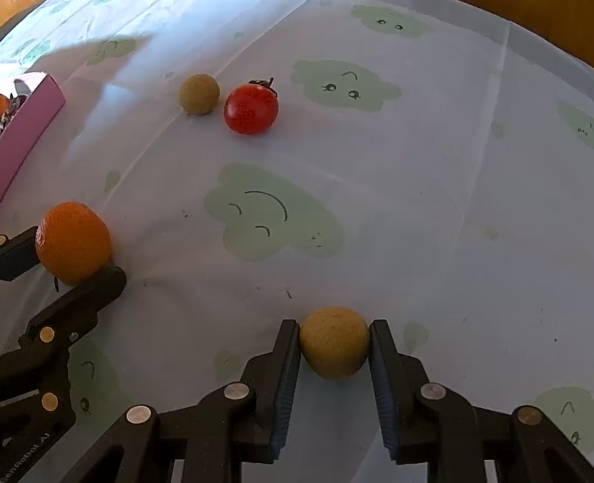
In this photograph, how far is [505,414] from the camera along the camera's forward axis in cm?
6.3

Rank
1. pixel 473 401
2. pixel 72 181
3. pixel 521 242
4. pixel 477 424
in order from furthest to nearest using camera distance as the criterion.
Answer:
pixel 72 181 → pixel 521 242 → pixel 473 401 → pixel 477 424

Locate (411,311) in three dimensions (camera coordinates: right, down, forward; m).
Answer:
(0.047, 0.029, 0.126)

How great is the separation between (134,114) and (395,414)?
20.8 centimetres

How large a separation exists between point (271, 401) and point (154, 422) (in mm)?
31

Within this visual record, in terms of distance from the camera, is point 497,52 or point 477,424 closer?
point 477,424

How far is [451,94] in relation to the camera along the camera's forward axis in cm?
17.2

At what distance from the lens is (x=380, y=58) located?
0.611 feet

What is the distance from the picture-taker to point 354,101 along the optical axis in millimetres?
171

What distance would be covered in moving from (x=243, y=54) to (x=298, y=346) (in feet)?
0.616

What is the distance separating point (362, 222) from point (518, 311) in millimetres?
84

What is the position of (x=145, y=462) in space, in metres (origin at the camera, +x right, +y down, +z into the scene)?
(-0.035, 0.047, 0.053)

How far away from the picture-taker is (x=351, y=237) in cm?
14.0

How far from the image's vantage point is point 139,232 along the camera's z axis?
0.146 metres

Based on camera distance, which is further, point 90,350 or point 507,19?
point 507,19

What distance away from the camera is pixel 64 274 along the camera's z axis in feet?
0.379

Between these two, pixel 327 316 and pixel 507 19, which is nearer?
pixel 327 316

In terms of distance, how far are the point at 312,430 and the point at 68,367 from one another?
0.389 feet

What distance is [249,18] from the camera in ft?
0.702

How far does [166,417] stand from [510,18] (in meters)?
0.396

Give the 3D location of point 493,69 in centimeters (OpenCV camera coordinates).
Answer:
(14.0, -12.8, 18.2)

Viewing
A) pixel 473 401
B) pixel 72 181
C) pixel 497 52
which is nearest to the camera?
pixel 473 401

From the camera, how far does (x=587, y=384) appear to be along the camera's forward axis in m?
0.101
